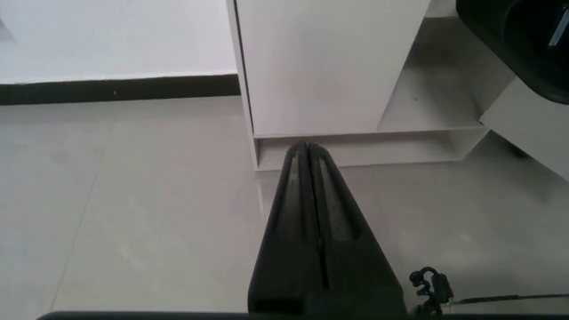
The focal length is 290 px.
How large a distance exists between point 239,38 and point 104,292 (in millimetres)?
481

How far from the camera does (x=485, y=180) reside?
629mm

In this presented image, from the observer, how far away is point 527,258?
0.539 meters

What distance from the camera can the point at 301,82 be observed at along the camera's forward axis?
431mm

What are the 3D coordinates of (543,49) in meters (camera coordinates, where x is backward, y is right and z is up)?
(-0.278, 0.253, 0.111)

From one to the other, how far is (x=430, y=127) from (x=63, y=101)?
840 millimetres

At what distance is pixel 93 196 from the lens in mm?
601

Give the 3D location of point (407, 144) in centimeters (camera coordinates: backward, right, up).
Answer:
(-65.4, 28.3, 4.4)

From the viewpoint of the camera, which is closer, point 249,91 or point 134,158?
point 249,91

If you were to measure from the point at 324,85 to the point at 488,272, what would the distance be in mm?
453

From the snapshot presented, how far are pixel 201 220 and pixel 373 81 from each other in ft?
1.331

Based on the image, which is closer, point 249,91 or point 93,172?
point 249,91

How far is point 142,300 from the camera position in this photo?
49.8 centimetres

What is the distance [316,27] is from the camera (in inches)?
14.20

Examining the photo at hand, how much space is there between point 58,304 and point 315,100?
554 mm

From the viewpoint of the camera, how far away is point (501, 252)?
54.4cm

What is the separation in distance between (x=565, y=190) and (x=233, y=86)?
781 millimetres

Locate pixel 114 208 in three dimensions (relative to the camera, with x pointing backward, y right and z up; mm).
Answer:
(-587, -341, -90)

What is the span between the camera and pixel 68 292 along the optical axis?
505 mm

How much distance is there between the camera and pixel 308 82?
0.432m
